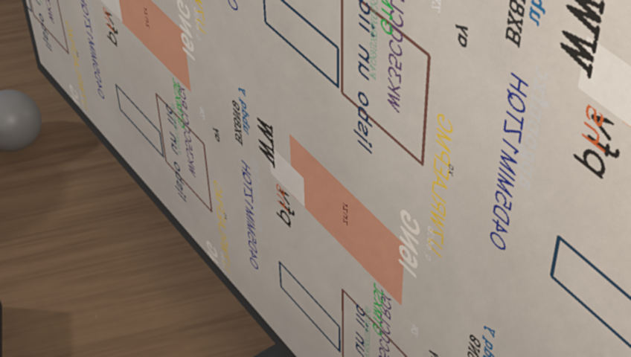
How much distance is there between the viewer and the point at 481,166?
35.1 cm

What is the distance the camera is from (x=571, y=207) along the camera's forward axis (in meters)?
0.322

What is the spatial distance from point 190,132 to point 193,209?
0.189 feet

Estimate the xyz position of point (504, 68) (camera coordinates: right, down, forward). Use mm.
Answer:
(51, -29, 320)

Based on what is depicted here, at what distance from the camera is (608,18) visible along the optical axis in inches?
10.91

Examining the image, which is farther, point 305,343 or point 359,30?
point 305,343

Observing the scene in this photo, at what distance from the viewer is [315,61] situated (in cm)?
41.1

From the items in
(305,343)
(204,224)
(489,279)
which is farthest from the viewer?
(204,224)

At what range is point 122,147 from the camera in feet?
2.130

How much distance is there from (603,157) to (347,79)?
11.8cm

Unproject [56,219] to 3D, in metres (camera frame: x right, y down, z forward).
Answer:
(-0.171, 0.027, 0.792)

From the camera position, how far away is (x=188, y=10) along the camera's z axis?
19.18 inches

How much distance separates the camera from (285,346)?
1.865 ft

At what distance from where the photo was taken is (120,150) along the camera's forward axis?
65.5cm

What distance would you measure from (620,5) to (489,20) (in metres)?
0.050

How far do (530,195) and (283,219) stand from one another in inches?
7.03

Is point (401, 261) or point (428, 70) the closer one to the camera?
point (428, 70)
